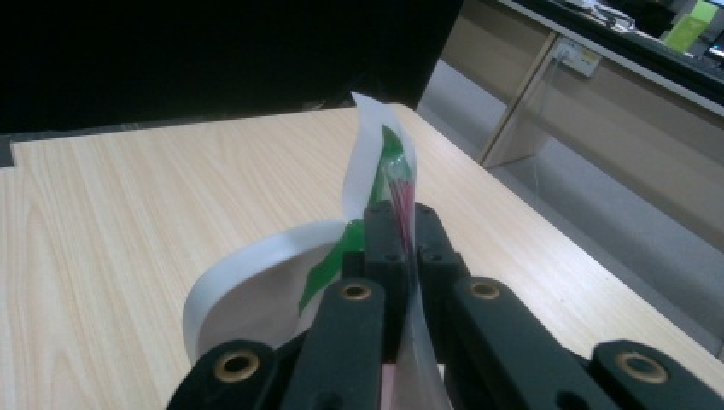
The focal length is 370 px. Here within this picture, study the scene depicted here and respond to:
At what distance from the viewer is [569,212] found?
1764 mm

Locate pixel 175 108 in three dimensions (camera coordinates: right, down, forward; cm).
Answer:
(-38.2, -19.8, 75.8)

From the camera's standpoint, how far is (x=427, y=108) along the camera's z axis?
2257mm

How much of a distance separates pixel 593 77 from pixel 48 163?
1606mm

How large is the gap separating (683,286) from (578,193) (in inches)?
23.19

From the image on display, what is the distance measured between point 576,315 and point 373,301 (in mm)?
412

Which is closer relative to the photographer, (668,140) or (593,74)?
(668,140)

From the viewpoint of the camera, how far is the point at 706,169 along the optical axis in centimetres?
115.5

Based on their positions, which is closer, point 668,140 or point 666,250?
point 668,140

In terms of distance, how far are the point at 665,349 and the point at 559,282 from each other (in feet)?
0.40

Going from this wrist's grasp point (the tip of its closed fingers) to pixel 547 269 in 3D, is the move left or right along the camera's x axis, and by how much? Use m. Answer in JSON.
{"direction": "right", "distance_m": 0.211}

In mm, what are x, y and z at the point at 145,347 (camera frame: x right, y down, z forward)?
(-150, 99, 257)

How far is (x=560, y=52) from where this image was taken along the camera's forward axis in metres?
1.43

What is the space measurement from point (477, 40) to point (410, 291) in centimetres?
185.5

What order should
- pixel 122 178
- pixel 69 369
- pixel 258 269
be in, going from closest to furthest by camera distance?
pixel 258 269, pixel 69 369, pixel 122 178

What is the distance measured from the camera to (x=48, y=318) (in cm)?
25.3

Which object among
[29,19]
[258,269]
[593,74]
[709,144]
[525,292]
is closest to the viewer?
[258,269]

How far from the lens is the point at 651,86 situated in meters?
1.23

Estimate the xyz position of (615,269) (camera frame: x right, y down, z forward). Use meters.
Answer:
(1.063, 0.268, 1.541)

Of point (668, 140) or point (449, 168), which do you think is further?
point (668, 140)

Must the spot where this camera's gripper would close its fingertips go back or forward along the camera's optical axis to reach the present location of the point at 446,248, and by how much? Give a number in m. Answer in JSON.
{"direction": "back", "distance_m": 0.026}

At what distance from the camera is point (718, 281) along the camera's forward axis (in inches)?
65.87

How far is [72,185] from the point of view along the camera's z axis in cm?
33.8

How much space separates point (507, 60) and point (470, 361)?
69.67 inches

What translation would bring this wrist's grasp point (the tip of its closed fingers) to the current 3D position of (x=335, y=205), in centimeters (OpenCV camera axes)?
(-3.8, -0.6, 30.4)

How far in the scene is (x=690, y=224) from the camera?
3.994ft

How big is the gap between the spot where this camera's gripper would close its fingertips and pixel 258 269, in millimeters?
43
